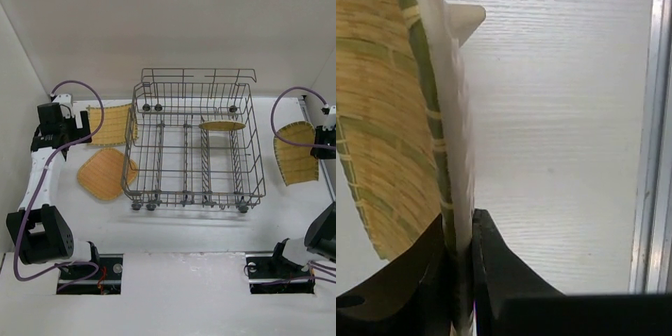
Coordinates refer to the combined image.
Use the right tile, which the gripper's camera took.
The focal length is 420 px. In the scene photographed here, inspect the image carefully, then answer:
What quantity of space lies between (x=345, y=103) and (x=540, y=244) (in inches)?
7.18

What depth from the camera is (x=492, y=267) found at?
91mm

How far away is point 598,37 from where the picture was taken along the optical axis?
0.29 m

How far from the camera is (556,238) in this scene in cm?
32.5

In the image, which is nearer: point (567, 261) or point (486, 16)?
point (486, 16)

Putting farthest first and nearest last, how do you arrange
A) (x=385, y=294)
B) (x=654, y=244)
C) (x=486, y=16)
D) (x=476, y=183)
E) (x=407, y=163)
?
1. (x=654, y=244)
2. (x=476, y=183)
3. (x=486, y=16)
4. (x=407, y=163)
5. (x=385, y=294)

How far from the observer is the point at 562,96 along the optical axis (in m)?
0.30

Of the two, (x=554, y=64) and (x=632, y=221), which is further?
(x=632, y=221)

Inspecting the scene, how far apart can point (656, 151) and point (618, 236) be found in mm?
72

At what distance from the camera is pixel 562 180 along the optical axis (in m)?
0.32

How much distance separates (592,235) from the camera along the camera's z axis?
1.071 feet

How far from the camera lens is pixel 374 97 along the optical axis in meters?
0.20

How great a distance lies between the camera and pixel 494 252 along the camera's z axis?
0.10m

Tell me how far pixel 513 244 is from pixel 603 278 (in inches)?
2.98

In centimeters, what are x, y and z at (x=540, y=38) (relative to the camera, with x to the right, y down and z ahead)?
(2.5, -9.0, 29.3)

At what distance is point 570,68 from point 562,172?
75mm

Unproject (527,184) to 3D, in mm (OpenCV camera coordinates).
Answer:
(17, 12, 315)
